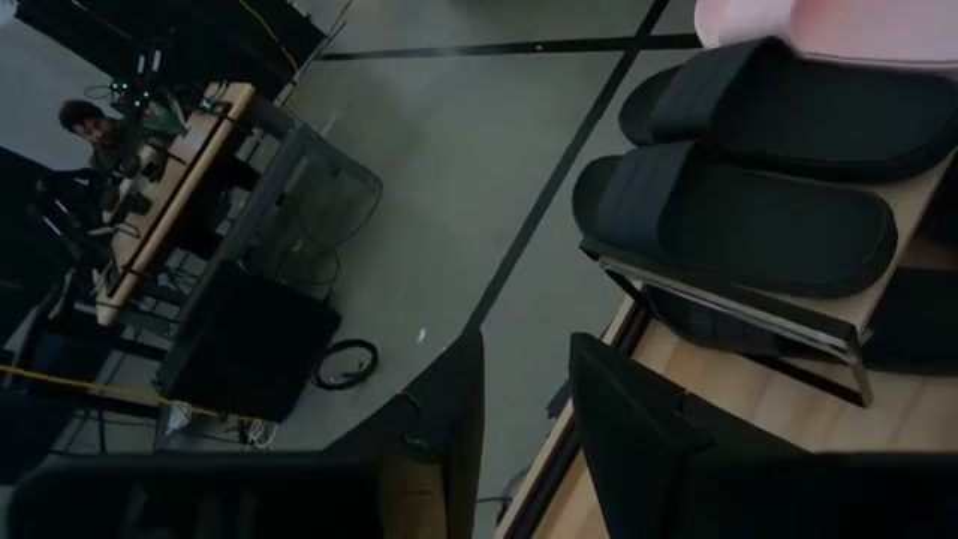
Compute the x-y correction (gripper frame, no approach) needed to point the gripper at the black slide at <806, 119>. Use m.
Right 0.22m, up 0.04m.
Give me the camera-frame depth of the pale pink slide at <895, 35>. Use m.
0.33m.
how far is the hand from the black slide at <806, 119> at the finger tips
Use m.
0.35m.
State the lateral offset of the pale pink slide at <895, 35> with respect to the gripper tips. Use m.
Right 0.28m.
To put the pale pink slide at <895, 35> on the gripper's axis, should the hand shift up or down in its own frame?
Up.
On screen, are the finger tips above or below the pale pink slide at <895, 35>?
Below.
